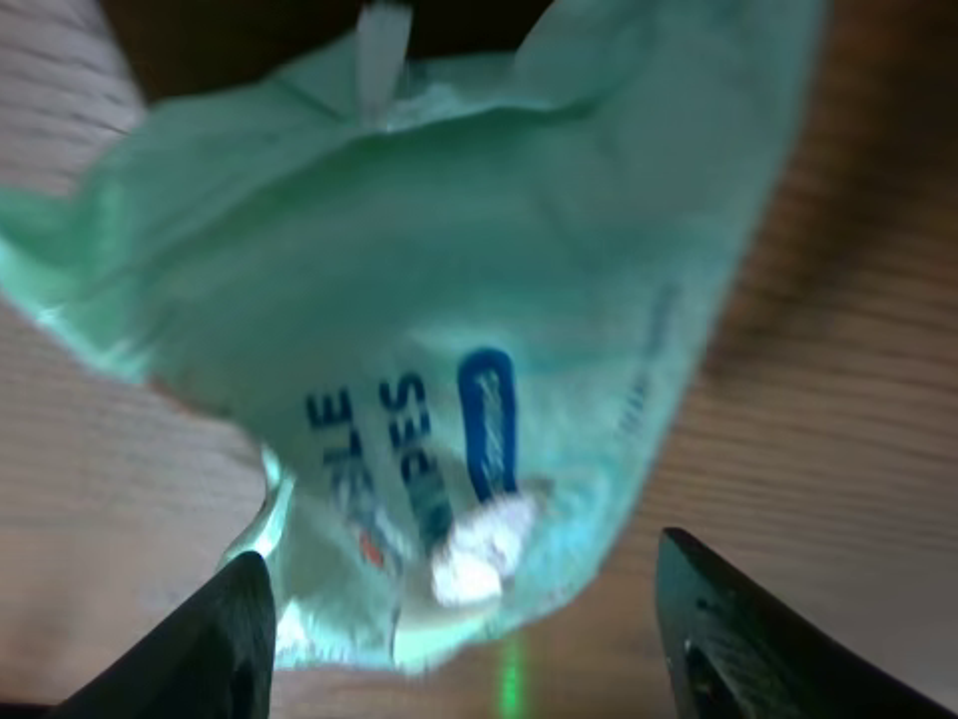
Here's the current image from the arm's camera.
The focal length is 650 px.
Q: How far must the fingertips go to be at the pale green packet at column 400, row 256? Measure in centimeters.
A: approx 5.0 centimeters
